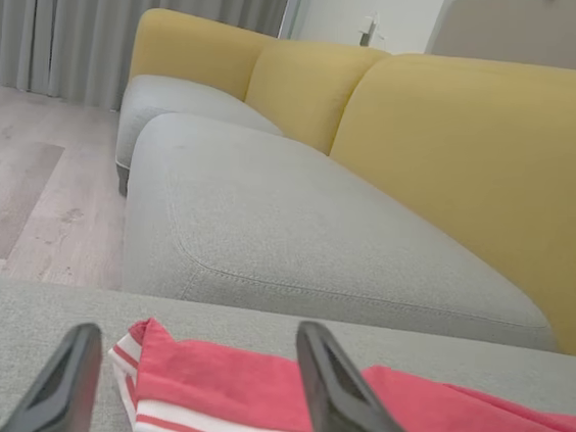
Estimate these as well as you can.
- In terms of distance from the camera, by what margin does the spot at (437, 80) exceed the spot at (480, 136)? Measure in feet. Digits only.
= 0.7
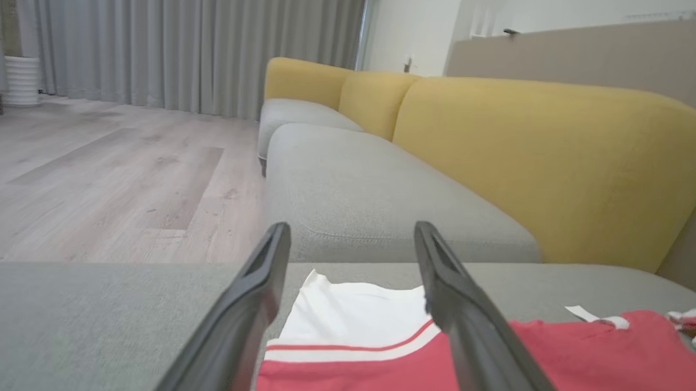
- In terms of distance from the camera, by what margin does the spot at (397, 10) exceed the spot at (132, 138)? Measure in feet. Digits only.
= 1.5
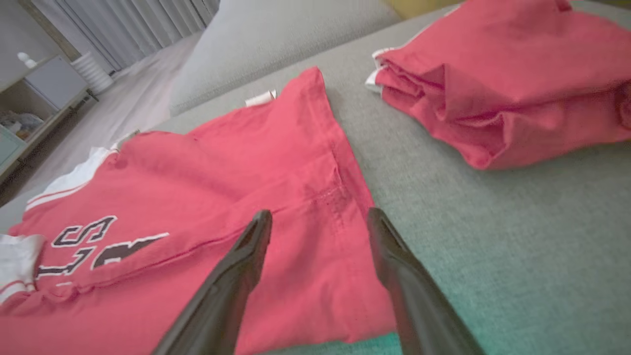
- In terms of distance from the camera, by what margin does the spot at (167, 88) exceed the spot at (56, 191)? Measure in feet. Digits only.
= 4.9
